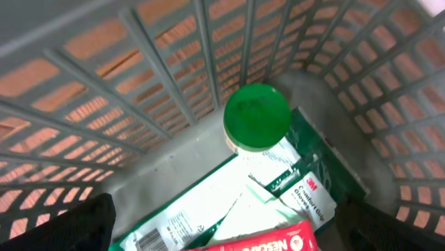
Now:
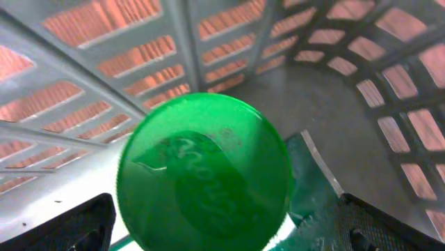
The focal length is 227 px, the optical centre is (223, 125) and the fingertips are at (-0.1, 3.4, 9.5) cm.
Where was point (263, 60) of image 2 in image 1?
[275, 60]
